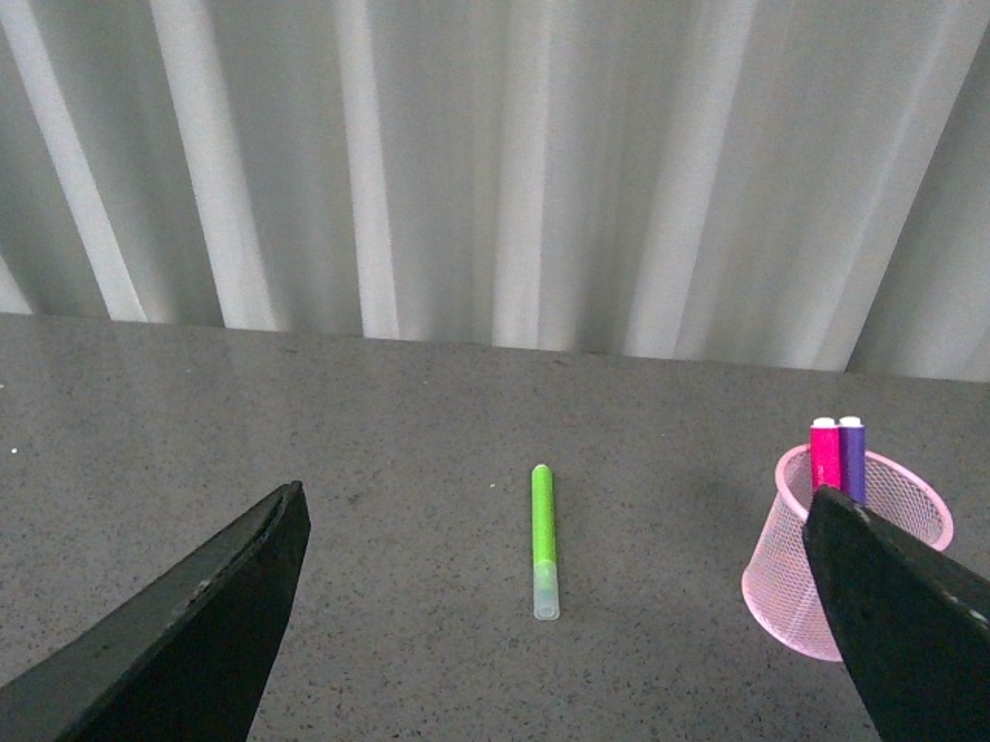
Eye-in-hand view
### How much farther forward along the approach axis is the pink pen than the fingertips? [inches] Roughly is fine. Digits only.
8

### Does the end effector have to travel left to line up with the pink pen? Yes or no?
No.

